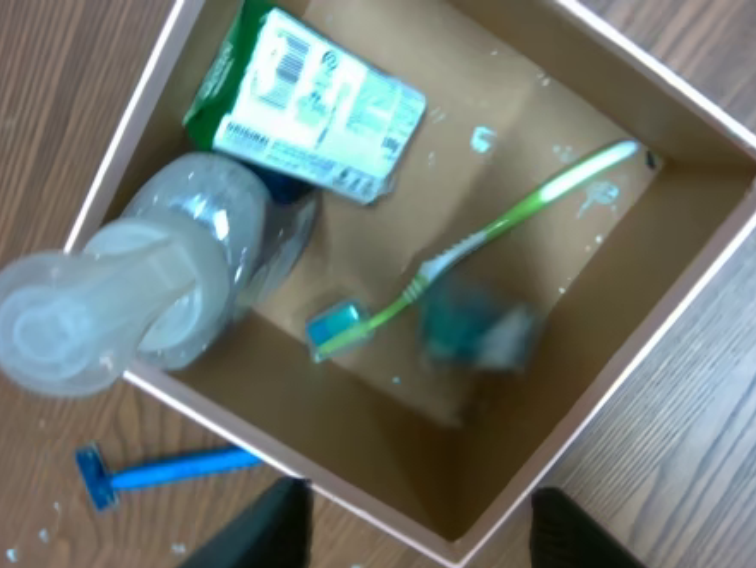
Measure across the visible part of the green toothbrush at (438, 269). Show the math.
Physical size: about 18.7 cm
Edges: (316, 353), (627, 141)
Size in pixels = sqrt((627 - 316)^2 + (353 - 141)^2) = 376 px
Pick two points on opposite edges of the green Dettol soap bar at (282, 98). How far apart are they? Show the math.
Physical size: about 8.6 cm
Edges: (213, 64), (398, 157)
Size in pixels = sqrt((398 - 213)^2 + (157 - 64)^2) = 207 px
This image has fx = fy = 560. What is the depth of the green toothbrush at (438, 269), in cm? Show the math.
Depth = focal length * physical size / size in pixels = 560 * 18.7 / 376 = 27.9 cm
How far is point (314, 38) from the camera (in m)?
0.198
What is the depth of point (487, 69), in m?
0.259
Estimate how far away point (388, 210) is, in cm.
28.1
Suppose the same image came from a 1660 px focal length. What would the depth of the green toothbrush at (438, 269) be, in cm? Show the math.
Depth = focal length * physical size / size in pixels = 1660 * 18.7 / 376 = 82.6 cm
